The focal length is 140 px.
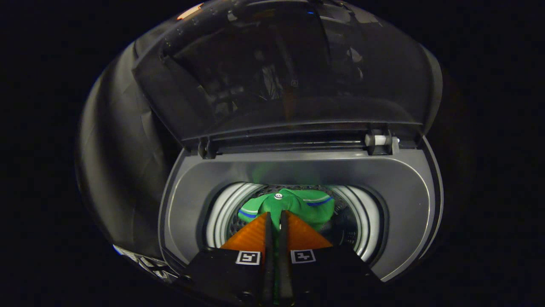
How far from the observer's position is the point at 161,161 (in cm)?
43.2

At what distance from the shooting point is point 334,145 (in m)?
0.159

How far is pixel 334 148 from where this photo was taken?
0.158 metres

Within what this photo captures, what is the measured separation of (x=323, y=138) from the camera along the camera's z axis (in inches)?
6.62
